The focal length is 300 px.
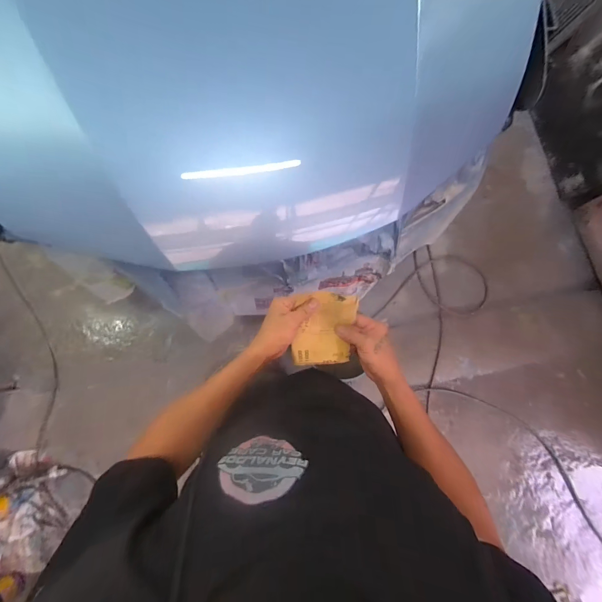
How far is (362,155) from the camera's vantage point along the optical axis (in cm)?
87.0

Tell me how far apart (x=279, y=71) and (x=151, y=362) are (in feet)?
4.15

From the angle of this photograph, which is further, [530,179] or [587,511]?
[530,179]

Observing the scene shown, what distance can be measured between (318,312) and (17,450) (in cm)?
155.1

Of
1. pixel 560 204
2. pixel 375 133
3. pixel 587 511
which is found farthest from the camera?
pixel 560 204

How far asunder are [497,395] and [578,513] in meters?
0.56

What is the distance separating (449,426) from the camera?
1.41 metres

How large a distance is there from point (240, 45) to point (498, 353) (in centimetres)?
156.2

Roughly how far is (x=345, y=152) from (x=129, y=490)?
0.90 metres

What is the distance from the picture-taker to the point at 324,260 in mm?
829

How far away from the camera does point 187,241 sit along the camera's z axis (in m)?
0.97

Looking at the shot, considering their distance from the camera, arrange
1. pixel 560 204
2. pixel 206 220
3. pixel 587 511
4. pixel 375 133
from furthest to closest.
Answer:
pixel 560 204 → pixel 587 511 → pixel 206 220 → pixel 375 133

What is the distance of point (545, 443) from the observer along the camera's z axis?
4.531 feet

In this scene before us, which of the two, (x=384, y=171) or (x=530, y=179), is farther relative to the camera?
(x=530, y=179)

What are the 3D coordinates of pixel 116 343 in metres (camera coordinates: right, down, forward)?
(-0.868, 0.202, 1.424)

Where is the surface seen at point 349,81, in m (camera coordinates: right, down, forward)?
(0.130, -0.587, 0.807)

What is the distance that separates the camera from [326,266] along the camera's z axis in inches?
34.08

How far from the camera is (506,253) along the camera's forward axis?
1.73m

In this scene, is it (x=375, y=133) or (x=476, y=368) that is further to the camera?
(x=476, y=368)

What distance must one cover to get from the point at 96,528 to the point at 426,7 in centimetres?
105.0

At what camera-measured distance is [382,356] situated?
512 millimetres

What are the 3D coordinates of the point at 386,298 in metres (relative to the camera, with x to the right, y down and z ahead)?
(0.417, -0.010, 1.481)

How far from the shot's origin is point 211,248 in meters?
0.99
